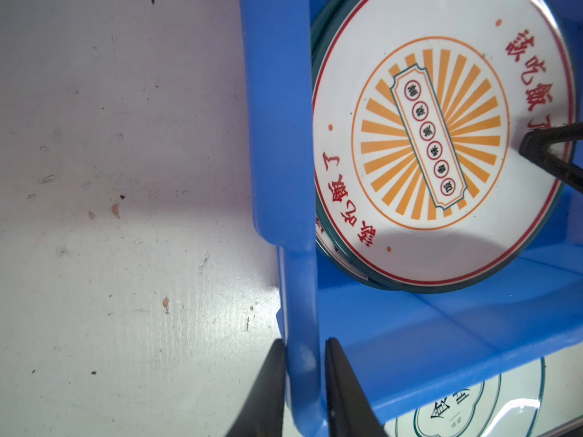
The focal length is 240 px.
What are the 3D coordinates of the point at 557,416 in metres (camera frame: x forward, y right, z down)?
(0.314, 0.363, 0.253)

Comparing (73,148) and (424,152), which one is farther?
(424,152)

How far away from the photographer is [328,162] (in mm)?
152

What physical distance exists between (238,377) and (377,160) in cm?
18.1

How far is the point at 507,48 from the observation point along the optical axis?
0.157 m

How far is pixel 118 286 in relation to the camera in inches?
6.27

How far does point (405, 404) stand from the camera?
103 millimetres

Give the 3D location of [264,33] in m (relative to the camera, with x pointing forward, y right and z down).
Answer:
(0.070, -0.007, -0.050)

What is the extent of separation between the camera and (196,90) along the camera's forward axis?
0.154 meters

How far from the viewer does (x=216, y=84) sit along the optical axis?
15.6 cm

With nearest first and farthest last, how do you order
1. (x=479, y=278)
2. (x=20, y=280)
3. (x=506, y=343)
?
(x=506, y=343), (x=20, y=280), (x=479, y=278)

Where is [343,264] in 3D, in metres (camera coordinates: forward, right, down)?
(0.159, 0.034, 0.028)

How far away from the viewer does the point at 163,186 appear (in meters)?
0.157

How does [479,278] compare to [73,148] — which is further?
[479,278]

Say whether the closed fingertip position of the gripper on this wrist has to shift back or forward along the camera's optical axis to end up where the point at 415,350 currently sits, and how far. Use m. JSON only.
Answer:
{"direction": "forward", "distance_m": 0.029}

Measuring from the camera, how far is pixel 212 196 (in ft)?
0.542

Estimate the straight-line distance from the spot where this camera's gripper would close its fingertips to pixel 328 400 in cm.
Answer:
1.6

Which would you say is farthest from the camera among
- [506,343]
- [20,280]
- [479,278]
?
[479,278]

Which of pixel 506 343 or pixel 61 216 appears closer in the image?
pixel 506 343

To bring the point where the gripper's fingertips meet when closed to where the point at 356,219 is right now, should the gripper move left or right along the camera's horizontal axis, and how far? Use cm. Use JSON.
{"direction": "right", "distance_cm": 3.9}

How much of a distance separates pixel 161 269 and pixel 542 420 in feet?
1.599

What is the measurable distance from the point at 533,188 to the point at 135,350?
30.3 cm

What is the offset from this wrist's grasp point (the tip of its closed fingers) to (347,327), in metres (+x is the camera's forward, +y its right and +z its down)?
(0.048, 0.028, 0.010)

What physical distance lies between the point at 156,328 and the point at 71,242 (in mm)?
70

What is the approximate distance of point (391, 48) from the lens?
150 mm

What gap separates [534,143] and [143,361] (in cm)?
30.3

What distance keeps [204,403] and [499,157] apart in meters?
0.280
